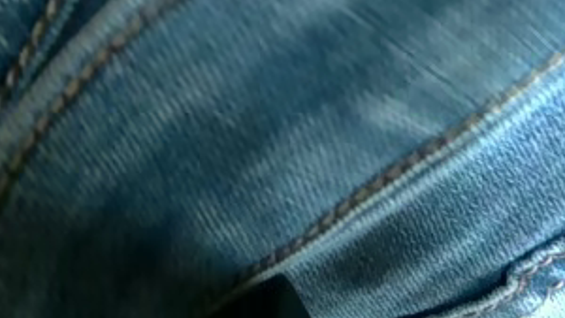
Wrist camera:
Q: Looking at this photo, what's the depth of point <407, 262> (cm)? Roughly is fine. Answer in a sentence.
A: I'd estimate 10 centimetres.
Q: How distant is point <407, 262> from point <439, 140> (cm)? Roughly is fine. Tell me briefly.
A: Approximately 2 centimetres.
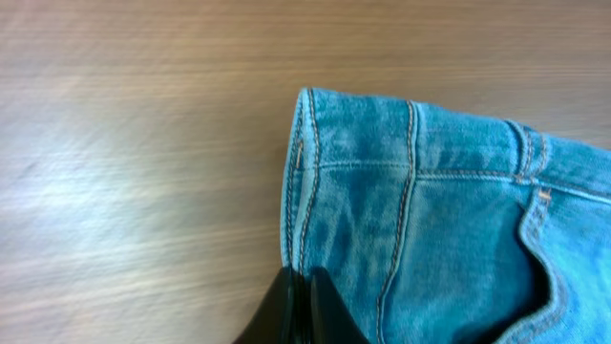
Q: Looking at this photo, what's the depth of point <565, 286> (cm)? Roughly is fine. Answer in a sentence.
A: I'd estimate 15 centimetres.
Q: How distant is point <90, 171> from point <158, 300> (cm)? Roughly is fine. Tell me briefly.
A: Approximately 6 centimetres.
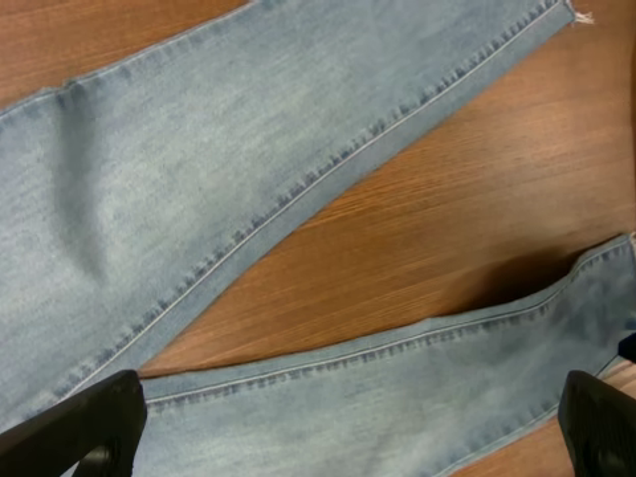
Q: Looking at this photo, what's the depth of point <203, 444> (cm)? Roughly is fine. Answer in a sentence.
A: I'd estimate 37 centimetres.
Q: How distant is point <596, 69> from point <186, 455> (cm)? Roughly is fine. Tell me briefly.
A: Approximately 53 centimetres.
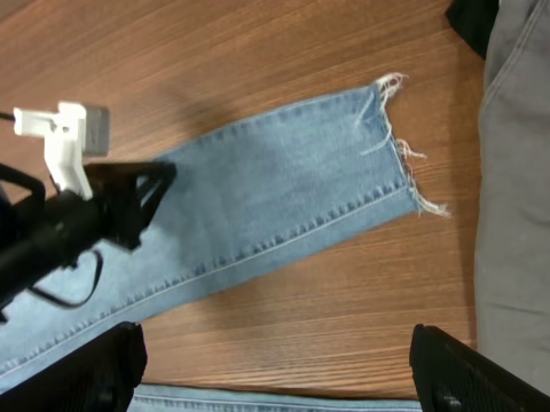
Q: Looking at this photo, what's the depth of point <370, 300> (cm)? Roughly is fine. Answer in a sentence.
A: I'd estimate 34 centimetres.
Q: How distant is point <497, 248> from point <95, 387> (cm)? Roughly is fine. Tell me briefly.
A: Approximately 30 centimetres.
